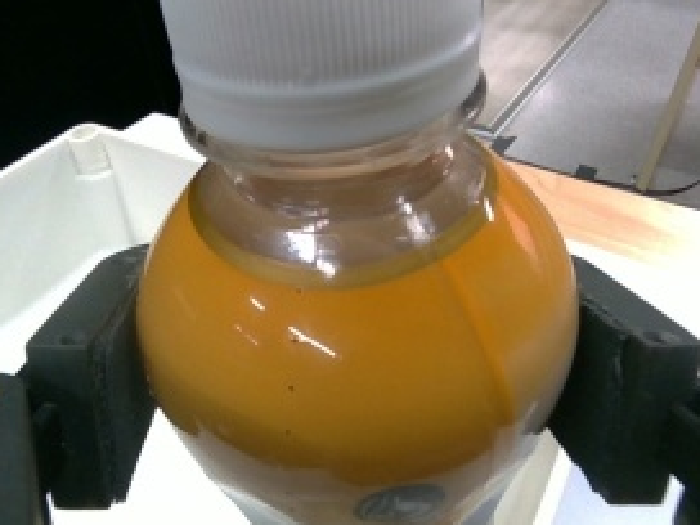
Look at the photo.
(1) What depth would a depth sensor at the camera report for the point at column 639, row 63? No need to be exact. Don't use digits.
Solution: Two hundred five centimetres.
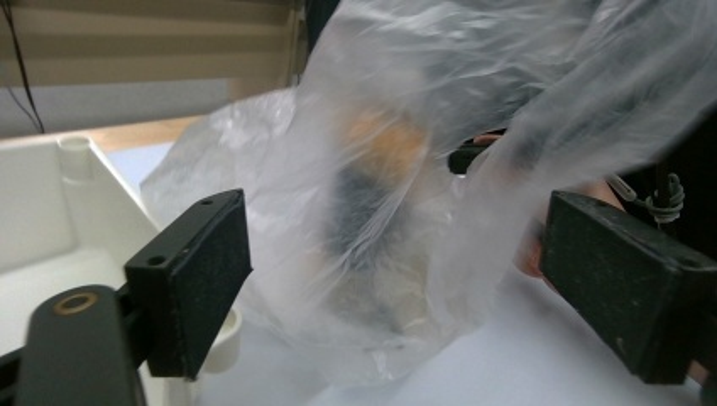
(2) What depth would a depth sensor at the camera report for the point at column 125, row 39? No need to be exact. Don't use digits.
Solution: One hundred twenty-nine centimetres.
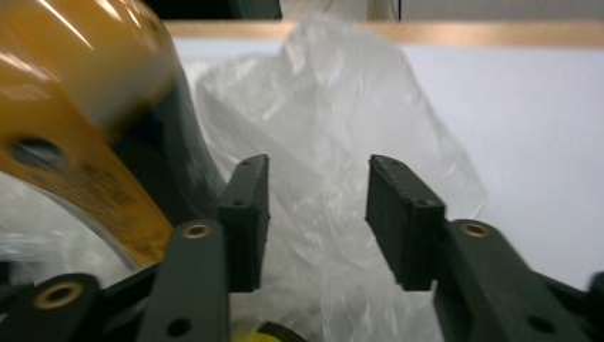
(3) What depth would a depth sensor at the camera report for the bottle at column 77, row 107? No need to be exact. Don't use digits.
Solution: Seven centimetres.
